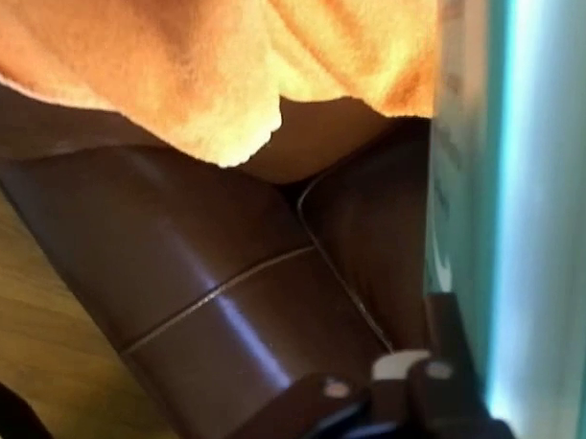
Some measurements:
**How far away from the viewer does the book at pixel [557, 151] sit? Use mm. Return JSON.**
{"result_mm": 101}

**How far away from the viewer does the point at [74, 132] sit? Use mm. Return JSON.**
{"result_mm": 507}

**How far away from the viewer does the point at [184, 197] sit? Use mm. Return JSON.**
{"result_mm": 565}

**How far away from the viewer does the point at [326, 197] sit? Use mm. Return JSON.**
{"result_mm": 603}

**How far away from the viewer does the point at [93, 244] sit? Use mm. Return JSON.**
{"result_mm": 527}

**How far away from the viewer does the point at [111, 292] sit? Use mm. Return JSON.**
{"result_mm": 526}

